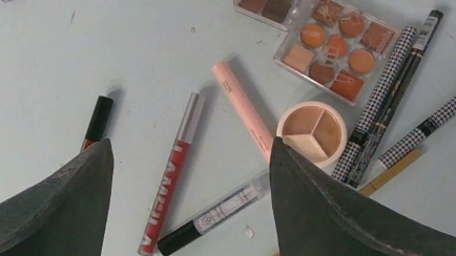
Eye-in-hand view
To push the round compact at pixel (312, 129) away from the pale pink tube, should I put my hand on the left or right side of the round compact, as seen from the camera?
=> left
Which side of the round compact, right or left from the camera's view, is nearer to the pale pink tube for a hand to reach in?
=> left
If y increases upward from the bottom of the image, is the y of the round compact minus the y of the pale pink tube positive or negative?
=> negative
